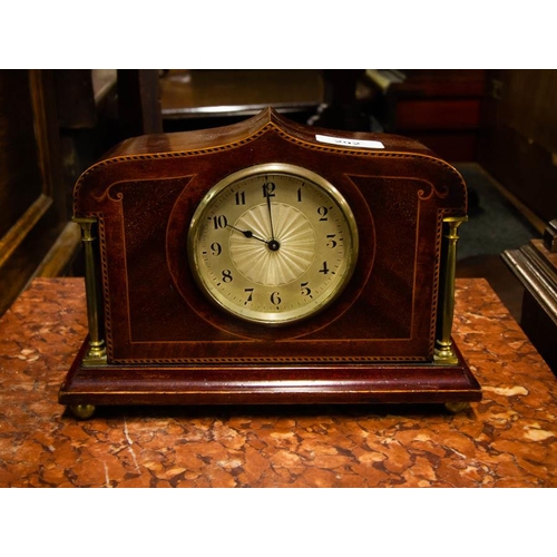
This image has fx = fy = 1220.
Query: What does the gold clock dial at (x=273, y=243) measure across? Roughly is fine.
Result: 90 mm
Query: Looking at the brass bezel at (x=285, y=172), how wide is it? Roughly is fine.
Result: 94 mm
Query: Before the grasp: does the mahogany clock case at (x=253, y=353) fit within a 500 mm grip aperture? Yes or no?
Result: Yes
Query: Quick check: how far is the brass bezel at (x=285, y=172) from the gold clock dial at (x=273, y=243)? Roughly is fine.
Result: 43 mm
Query: How far away does the fluted brass column at (x=447, y=293) sit from the point where this was shot? Roughly is fine.
Result: 699 mm
Query: How far is the fluted brass column at (x=447, y=293) to the mahogany clock case at (x=253, y=353)? Roughly is fine.
Result: 117 mm
